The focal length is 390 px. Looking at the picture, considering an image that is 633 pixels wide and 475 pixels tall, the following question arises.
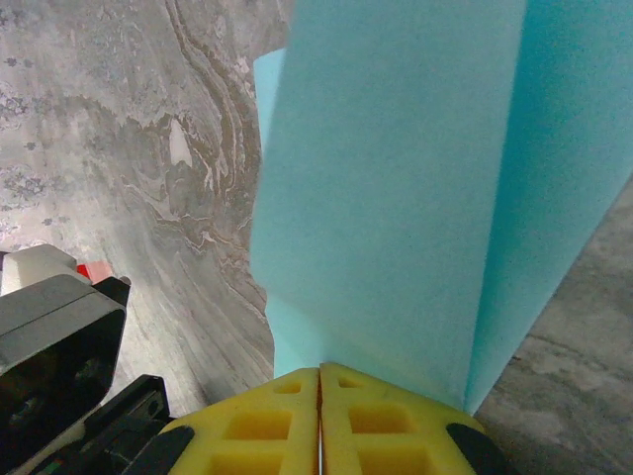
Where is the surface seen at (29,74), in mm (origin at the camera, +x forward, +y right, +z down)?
(497, -375, -212)

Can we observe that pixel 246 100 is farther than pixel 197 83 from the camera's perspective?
No

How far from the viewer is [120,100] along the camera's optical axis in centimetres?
19.8

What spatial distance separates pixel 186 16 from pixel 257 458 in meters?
0.125

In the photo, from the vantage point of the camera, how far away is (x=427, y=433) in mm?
61

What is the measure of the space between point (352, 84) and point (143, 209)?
164 millimetres

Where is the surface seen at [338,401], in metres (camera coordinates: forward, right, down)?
(0.072, 0.004, 0.031)

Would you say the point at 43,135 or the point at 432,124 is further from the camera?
the point at 43,135

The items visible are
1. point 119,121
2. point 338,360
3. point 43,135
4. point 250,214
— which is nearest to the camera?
point 338,360

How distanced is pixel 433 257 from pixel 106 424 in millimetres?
150

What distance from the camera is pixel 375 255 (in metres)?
0.075

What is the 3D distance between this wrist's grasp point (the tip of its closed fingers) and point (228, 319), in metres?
0.061

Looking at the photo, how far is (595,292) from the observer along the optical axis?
0.160 feet

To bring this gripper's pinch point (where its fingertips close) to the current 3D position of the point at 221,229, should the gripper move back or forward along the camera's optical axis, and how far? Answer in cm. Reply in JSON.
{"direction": "forward", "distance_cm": 3.9}

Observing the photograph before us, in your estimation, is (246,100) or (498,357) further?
(246,100)

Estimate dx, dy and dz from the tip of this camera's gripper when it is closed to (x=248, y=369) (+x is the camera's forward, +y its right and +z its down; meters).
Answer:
(0.046, -0.026, 0.012)

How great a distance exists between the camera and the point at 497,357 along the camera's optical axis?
6.1 cm

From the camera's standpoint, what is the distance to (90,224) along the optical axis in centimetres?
34.9

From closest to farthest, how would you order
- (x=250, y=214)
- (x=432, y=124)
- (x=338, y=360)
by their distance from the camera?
(x=432, y=124) < (x=338, y=360) < (x=250, y=214)

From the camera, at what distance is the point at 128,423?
150 mm

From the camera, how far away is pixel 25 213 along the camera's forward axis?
57.9 centimetres

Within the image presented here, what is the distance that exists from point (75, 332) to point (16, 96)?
0.631m

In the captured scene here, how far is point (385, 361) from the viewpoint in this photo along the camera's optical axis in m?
0.079

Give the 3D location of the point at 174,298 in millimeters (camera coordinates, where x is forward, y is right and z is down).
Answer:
(192, -71, 30)

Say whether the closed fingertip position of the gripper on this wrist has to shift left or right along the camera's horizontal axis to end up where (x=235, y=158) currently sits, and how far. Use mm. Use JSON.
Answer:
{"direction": "left", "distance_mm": 25}

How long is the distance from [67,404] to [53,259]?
5.0 cm

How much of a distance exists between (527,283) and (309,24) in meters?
0.064
